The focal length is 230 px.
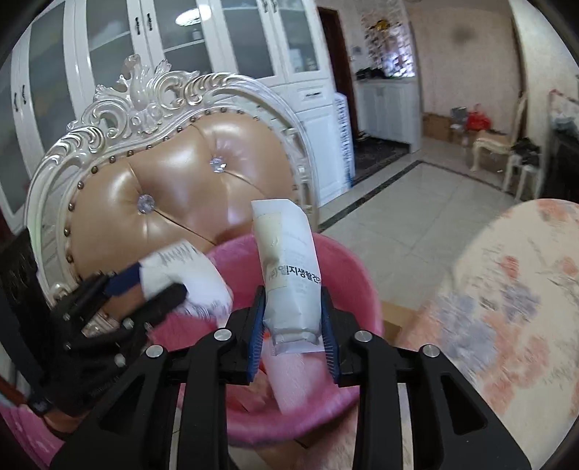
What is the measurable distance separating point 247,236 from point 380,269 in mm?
1108

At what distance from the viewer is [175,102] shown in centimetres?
28.6

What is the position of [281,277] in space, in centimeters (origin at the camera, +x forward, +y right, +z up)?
(10.4, -0.4, -2.0)

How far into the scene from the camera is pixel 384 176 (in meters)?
2.101

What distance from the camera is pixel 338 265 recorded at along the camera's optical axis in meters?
0.245

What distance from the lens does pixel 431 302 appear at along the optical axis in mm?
205

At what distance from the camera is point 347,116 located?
1.788 metres

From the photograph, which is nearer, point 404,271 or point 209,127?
point 209,127

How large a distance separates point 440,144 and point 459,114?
662mm

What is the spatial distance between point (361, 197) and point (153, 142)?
70.60 inches

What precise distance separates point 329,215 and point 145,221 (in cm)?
158.1

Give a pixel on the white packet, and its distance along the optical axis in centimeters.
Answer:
[290,285], 10.1 centimeters

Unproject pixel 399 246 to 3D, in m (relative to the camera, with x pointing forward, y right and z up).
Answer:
(1.322, 0.704, -0.072)

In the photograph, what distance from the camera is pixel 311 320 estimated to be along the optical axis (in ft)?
0.307

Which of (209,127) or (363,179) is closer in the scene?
(209,127)

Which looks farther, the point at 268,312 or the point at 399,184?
the point at 399,184

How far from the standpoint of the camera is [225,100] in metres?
0.344

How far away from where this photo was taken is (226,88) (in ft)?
1.093
